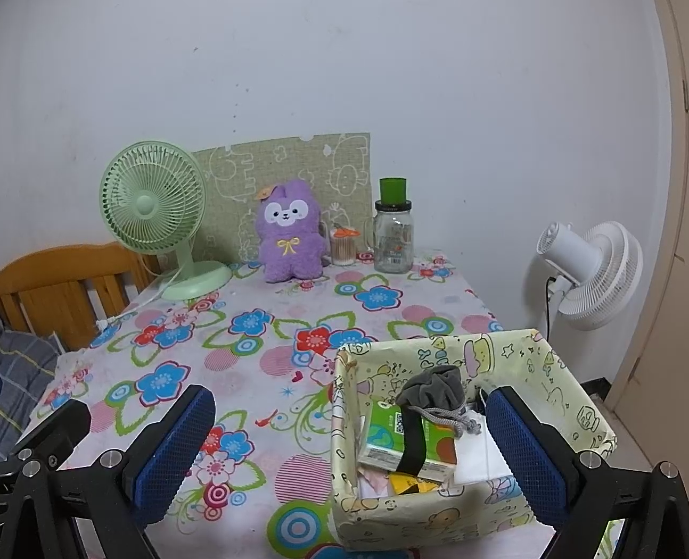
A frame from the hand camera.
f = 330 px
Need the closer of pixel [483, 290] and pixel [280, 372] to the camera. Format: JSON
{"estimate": "pixel [280, 372]"}

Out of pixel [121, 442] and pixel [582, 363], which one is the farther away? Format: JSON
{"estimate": "pixel [582, 363]"}

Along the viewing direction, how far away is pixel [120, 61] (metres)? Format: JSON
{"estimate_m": 0.553}

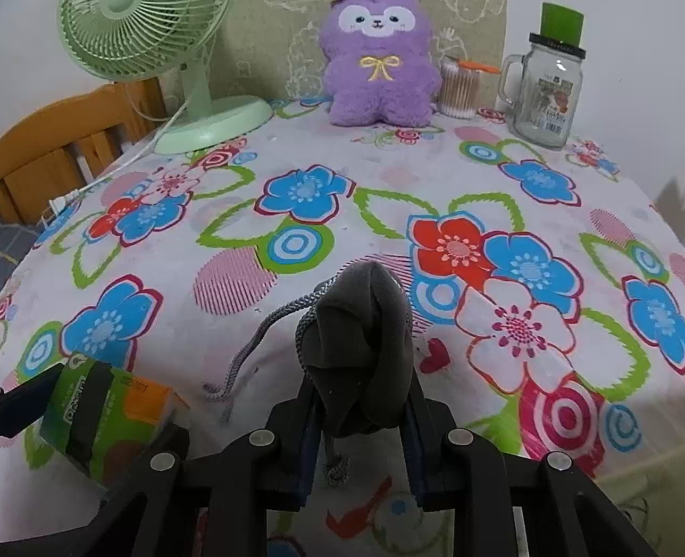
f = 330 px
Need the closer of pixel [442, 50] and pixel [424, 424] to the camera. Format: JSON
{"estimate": "pixel [424, 424]"}

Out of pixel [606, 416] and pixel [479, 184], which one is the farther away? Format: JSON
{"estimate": "pixel [479, 184]"}

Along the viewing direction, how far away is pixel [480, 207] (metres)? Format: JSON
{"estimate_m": 0.230}

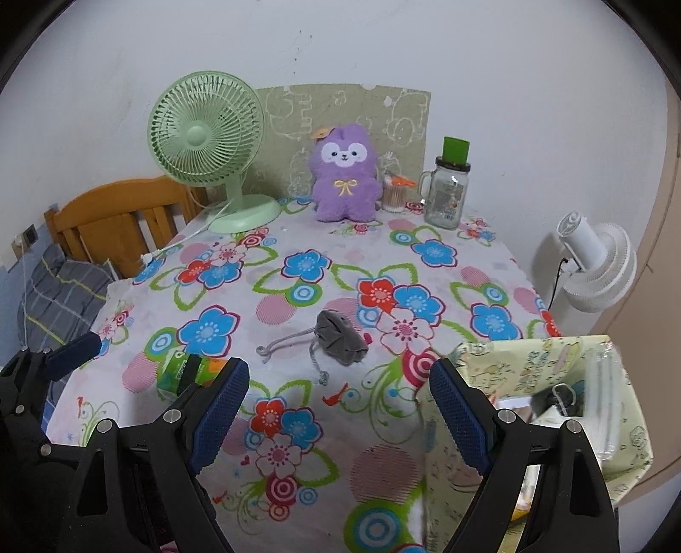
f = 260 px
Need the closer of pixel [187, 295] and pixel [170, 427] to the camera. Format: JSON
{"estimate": "pixel [170, 427]"}

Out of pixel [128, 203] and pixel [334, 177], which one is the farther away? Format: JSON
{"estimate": "pixel [128, 203]"}

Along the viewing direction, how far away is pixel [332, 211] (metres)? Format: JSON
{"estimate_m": 0.498}

